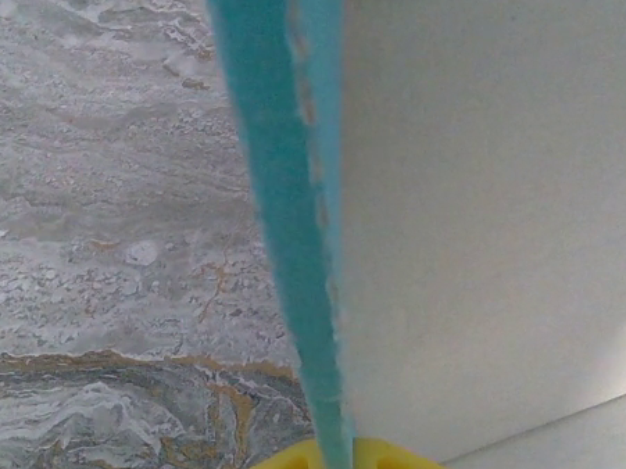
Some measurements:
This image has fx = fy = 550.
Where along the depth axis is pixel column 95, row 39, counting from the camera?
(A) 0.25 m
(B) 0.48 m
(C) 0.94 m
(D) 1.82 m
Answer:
(A) 0.25 m
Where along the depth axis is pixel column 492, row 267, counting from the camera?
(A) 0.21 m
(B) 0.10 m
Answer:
(B) 0.10 m
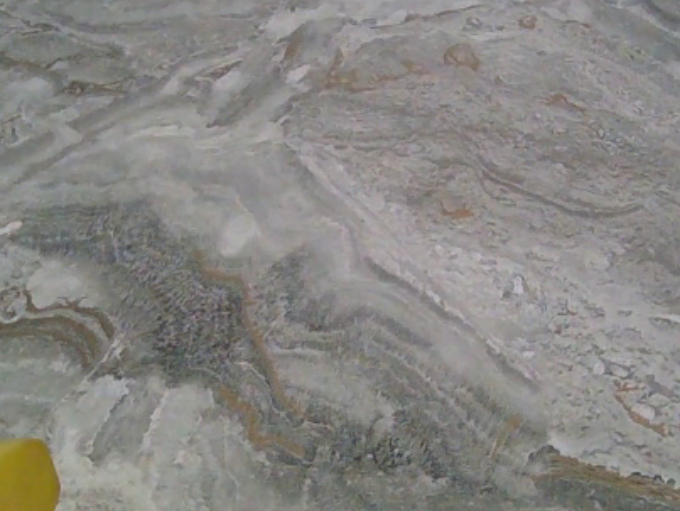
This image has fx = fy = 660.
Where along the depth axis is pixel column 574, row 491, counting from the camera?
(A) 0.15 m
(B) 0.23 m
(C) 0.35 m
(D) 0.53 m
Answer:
(A) 0.15 m
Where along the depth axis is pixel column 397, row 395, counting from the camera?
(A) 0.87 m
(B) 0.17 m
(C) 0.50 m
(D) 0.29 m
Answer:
(B) 0.17 m
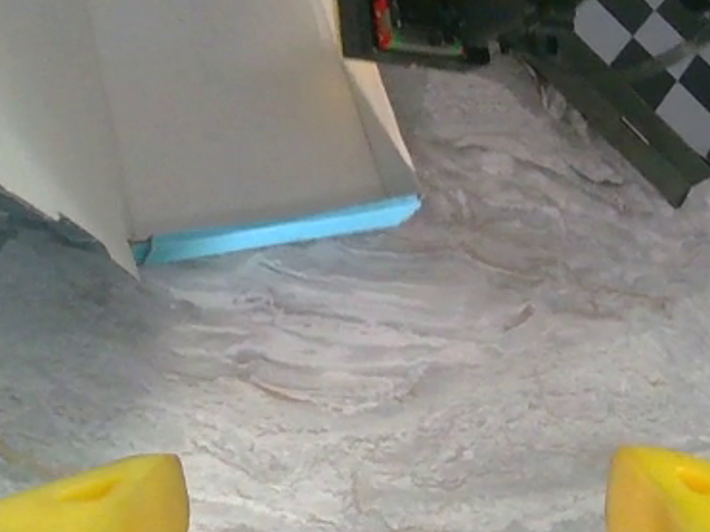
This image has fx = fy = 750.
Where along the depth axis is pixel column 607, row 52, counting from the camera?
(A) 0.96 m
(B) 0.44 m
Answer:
(B) 0.44 m
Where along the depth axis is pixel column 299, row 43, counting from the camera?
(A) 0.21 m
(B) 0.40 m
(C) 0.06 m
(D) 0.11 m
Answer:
(B) 0.40 m
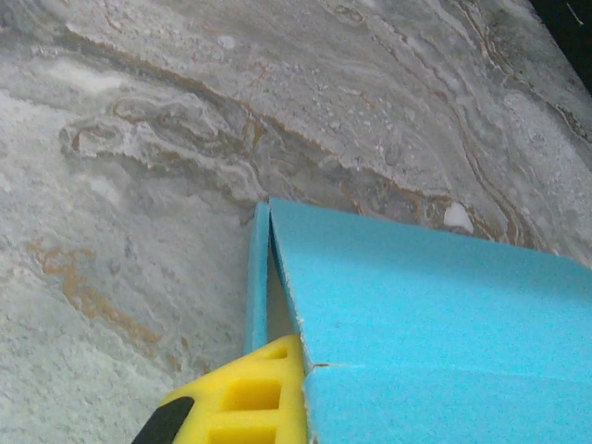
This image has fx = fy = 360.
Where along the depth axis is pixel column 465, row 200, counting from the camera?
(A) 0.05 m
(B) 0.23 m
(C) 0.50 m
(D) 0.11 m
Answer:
(B) 0.23 m
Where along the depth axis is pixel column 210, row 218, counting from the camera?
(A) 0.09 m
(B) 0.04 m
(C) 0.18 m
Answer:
(C) 0.18 m
